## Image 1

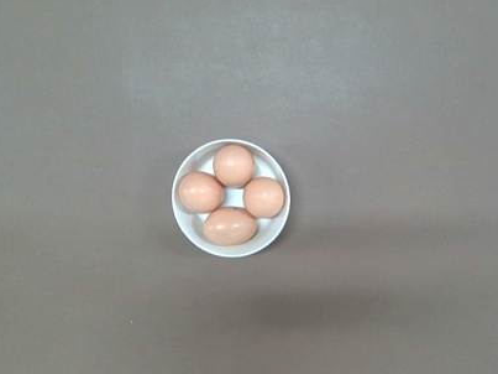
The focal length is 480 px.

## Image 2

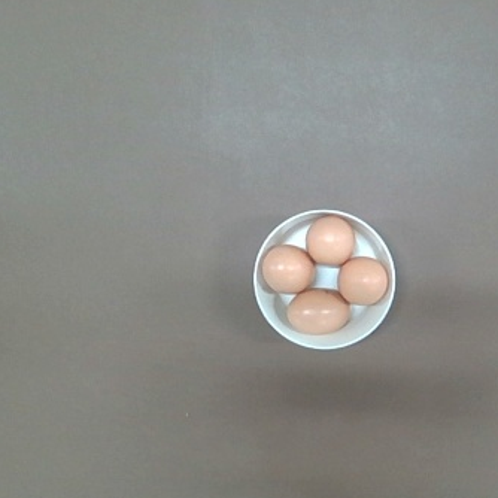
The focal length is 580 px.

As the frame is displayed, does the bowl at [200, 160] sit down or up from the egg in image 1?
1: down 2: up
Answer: 2
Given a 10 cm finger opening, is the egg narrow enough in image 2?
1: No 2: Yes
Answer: 2
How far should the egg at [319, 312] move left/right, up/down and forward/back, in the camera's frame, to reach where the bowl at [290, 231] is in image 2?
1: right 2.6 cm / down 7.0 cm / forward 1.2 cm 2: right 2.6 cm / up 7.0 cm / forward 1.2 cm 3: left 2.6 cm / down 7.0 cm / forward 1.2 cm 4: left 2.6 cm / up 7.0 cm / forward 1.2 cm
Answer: 4
